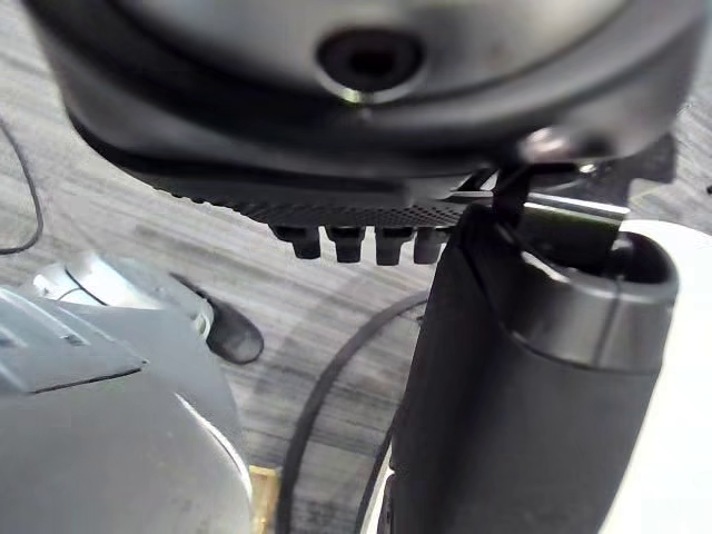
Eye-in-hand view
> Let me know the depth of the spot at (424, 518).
Close to 6.5 centimetres.
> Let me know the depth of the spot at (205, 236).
Close to 55.4 centimetres.
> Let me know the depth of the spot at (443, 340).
Close to 6.1 centimetres.
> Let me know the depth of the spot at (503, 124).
Close to 4.8 centimetres.
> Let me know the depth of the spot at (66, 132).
Close to 51.2 centimetres.
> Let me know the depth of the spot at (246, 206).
Close to 7.6 centimetres.
